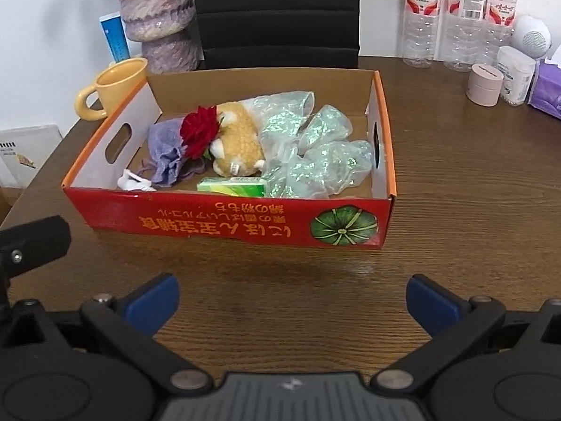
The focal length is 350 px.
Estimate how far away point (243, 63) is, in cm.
54.2
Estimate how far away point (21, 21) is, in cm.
60.8
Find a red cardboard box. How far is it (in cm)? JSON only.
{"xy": [355, 218], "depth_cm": 28.6}
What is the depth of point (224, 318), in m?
0.283
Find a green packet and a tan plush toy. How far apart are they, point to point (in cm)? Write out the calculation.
Green packet: pixel (258, 186), depth ≈ 32.0 cm
Tan plush toy: pixel (237, 152), depth ≈ 36.2 cm
Offset in the image plane ≈ 4.5 cm
Depth offset = 36.2 - 32.0 = 4.2 cm
Distance = √(offset in the image plane² + depth offset²) = √(4.5² + 4.2²) = 6.2 cm
